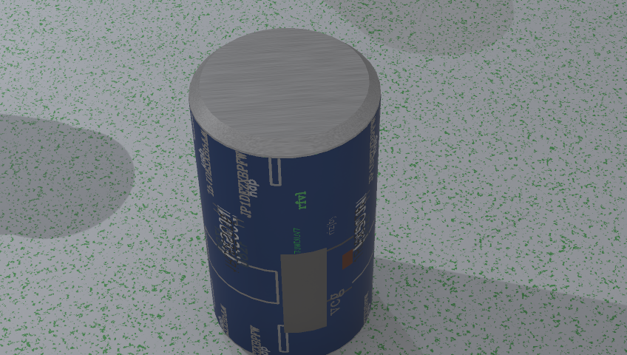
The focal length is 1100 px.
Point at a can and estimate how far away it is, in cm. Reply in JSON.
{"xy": [288, 188], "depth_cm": 36.6}
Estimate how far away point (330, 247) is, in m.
0.393
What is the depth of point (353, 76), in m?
0.377
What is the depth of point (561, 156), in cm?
52.3
